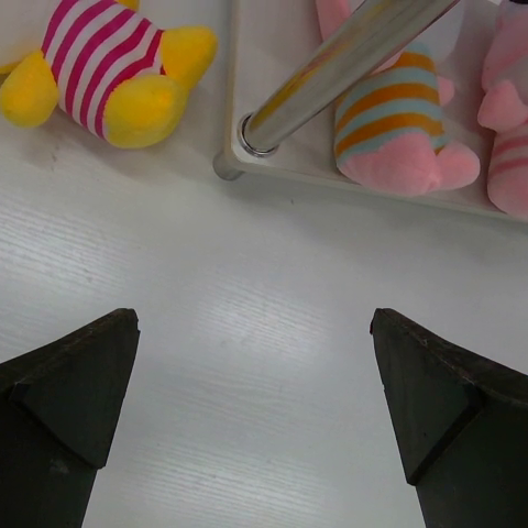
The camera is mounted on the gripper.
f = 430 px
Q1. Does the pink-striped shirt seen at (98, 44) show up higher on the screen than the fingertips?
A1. yes

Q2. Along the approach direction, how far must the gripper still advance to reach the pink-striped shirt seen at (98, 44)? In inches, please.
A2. 6.8

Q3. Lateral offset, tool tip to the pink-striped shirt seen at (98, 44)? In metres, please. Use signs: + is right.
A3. -0.092

